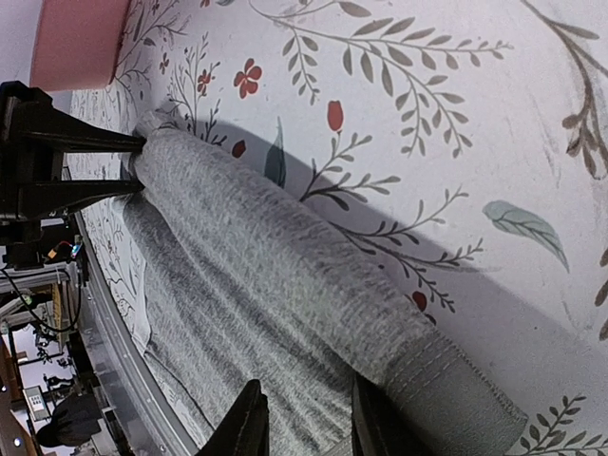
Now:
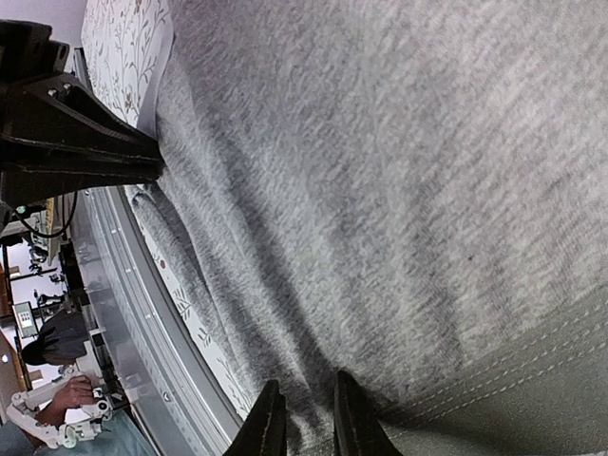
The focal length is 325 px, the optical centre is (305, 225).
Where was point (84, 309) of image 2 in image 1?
[95, 390]
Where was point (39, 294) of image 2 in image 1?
[49, 377]
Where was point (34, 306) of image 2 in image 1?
[44, 390]
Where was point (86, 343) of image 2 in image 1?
[100, 420]
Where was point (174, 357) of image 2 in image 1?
[162, 417]
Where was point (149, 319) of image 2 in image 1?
[144, 393]
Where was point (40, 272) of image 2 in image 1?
[48, 357]
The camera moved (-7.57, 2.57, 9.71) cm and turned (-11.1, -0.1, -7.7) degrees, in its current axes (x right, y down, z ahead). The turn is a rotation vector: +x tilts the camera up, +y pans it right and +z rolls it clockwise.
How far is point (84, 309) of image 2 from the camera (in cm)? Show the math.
Match in image 1: (95, 390)
Lens distortion: too large to triangulate
Depth ≈ 66.0 cm
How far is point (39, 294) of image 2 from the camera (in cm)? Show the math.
Match in image 1: (49, 377)
Lens distortion: too large to triangulate
Depth ≈ 268.2 cm
